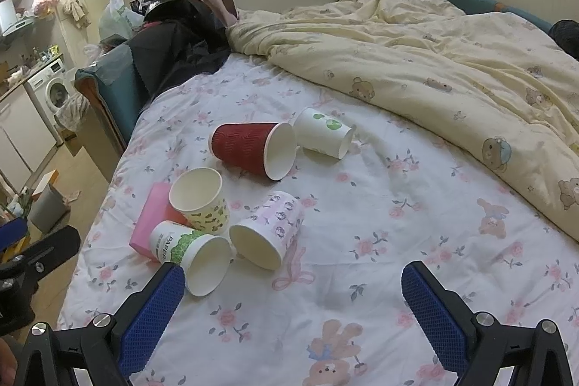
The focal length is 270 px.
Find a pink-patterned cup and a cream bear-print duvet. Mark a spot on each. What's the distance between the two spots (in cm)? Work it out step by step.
Pink-patterned cup: pixel (269, 229), depth ≈ 26.8 cm
Cream bear-print duvet: pixel (475, 74), depth ≈ 44.3 cm
Gap across the image ≈ 52.0 cm
Depth gap = 44.3 - 26.8 = 17.5 cm
Distance = √(gap across the image² + depth gap²) = √(52.0² + 17.5²) = 54.9 cm
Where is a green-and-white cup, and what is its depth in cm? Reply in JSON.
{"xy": [191, 253], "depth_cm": 24.6}
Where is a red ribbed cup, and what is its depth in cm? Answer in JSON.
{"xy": [252, 154], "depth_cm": 36.7}
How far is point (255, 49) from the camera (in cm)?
78.6
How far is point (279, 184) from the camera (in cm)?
39.8
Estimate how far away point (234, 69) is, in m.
0.761
